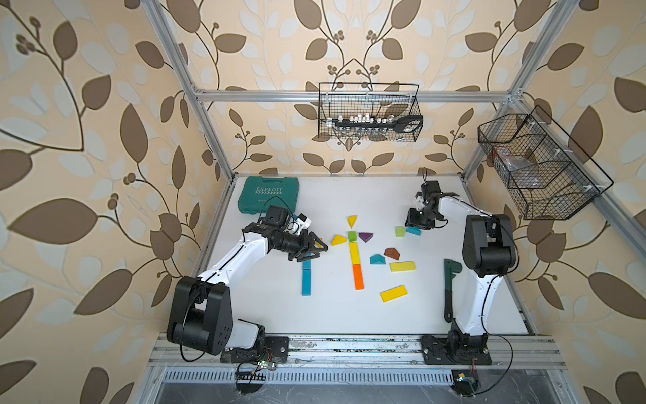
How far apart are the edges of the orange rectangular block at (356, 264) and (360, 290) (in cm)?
9.5
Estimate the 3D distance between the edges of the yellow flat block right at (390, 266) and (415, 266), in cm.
9.3
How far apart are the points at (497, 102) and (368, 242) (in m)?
0.742
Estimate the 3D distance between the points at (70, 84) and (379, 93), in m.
0.845
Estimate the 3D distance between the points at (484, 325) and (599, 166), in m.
0.487
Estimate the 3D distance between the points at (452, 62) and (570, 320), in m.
0.875
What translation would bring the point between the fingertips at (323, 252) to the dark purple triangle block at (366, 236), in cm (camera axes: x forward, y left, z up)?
17.9, -16.6, 2.4
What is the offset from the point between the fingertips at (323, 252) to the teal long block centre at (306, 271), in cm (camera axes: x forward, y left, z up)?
10.3, 6.6, -9.3
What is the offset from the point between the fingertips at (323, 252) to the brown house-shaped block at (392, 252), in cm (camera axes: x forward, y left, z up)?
14.1, -25.9, -3.1
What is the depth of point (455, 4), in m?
0.737
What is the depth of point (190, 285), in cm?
43.7
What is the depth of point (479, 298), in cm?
59.9
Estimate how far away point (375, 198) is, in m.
1.166
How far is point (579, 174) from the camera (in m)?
0.656
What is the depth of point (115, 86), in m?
0.629
